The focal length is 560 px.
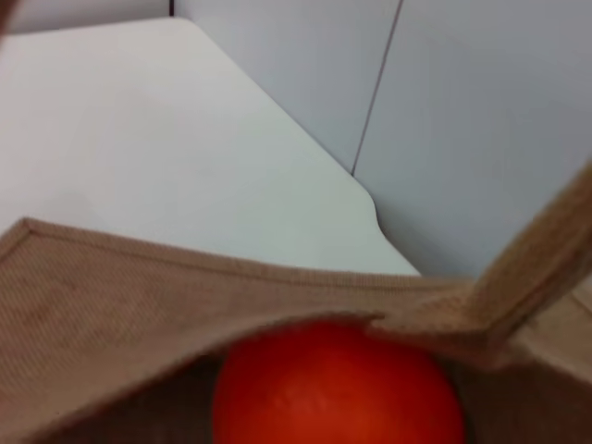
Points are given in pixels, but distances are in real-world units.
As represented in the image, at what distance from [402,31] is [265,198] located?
6.78 inches

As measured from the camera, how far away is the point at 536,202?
0.377m

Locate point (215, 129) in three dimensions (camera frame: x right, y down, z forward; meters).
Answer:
(-0.084, -0.091, 0.544)

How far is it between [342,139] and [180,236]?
18.8 cm

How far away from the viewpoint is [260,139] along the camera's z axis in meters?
0.544

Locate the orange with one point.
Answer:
[338, 388]

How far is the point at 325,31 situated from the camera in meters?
0.503

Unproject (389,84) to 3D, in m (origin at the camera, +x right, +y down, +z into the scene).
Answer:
(0.071, -0.113, 0.456)

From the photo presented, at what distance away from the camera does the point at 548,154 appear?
358 mm

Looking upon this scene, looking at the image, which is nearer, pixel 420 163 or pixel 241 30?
pixel 420 163

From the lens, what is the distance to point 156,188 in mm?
465

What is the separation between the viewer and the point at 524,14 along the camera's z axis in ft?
1.117

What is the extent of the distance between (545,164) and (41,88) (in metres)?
0.462

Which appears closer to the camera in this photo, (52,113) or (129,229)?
(129,229)

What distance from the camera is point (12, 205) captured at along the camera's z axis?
1.401ft

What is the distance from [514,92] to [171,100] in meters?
0.343

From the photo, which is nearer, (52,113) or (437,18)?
(437,18)

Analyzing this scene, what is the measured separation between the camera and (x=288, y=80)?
57.6cm
